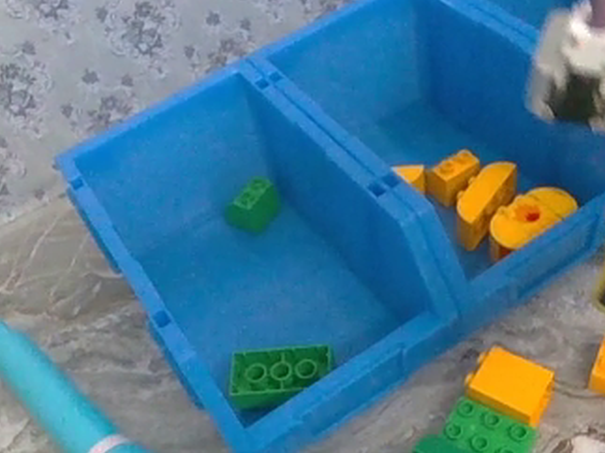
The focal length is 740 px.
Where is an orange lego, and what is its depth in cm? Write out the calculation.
Pixel: (510, 382)
Edge pixels: (476, 369), (548, 401)
Size in pixels = sqrt((548 - 476)**2 + (401 - 369)**2) = 79 px
Real size ~ 4.4 cm
Distance from the camera = focal length * real size / size in pixels = 740 * 4.4 / 79 = 41.2 cm
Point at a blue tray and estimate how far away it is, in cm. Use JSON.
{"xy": [405, 77], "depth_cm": 60.8}
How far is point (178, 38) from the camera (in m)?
0.627
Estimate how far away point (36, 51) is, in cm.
57.4
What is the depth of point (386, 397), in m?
0.464
